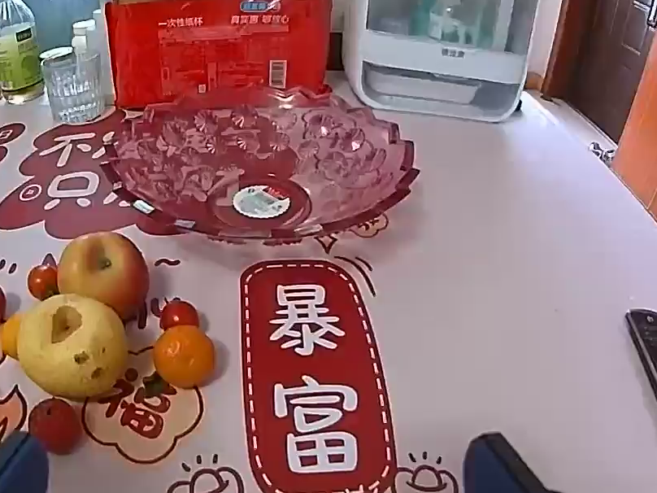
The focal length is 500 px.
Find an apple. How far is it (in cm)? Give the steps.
Position in the image: (102, 265)
Edges: (63, 252), (148, 287)
Size in the image = sqrt((148 - 63)^2 + (287 - 252)^2) = 92 px
Real size: about 6.6 cm
Depth = focal length * real size / size in the image = 500 * 6.6 / 92 = 35.9 cm
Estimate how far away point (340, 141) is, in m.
0.493
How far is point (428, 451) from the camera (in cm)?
29.2
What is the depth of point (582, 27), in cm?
230.3
